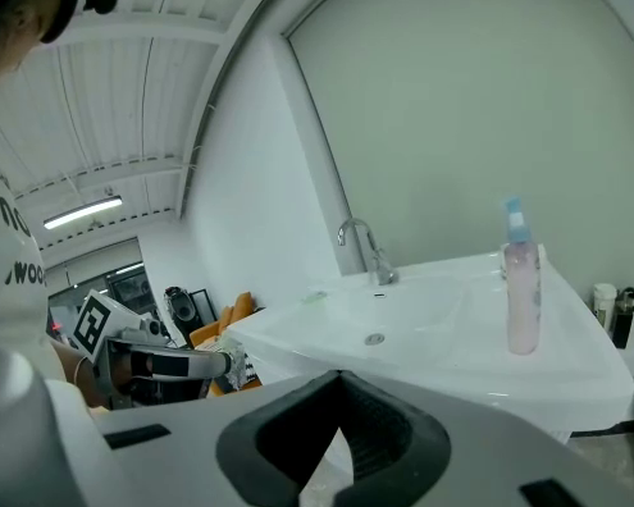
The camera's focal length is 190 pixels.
Give the depth of the surface at x=345, y=101 relative to the camera. Use cm.
88.2 cm
So which is further, the surface at x=203, y=167 or the surface at x=445, y=140?
the surface at x=203, y=167
is the surface at x=343, y=215 nearer to camera compared to the surface at x=268, y=228
yes
depth from camera for the surface at x=183, y=231
Use cm.
394.5 cm
So how far away from us is the surface at x=469, y=342 in this picture? Use cm.
22.1 cm
